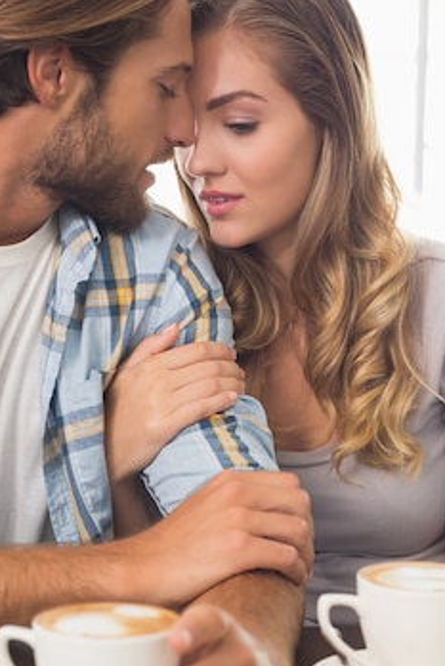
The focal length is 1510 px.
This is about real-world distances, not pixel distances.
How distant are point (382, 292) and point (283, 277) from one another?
16cm

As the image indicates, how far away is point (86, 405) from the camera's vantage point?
5.81 ft

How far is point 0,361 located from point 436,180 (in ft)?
8.33

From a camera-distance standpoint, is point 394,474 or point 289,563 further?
point 394,474

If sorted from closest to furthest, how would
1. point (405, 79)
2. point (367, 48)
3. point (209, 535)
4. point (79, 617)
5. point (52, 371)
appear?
point (79, 617) < point (209, 535) < point (52, 371) < point (367, 48) < point (405, 79)

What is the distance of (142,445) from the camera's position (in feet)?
5.71

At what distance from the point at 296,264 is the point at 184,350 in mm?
320

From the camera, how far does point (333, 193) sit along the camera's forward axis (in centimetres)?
203

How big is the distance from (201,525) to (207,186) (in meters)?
0.65

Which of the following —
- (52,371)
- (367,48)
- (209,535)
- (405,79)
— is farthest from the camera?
(405,79)

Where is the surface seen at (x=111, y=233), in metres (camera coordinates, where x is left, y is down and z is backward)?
(0.14, -0.12, -1.87)

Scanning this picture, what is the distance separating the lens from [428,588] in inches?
40.5

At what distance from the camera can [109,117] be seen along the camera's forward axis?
185cm

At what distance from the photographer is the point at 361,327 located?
1.99 metres

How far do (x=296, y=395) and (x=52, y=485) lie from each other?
385 millimetres

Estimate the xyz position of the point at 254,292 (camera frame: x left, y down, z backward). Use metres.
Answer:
(-0.04, -0.05, -2.05)

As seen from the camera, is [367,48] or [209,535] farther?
[367,48]

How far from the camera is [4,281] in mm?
1814

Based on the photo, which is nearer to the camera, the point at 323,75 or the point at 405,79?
the point at 323,75

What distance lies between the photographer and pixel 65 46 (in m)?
1.80

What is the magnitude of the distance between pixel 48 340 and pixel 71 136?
0.26 meters

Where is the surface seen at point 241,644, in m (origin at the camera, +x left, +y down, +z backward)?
(-0.01, 0.22, -1.04)

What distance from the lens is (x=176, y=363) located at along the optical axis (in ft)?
5.80
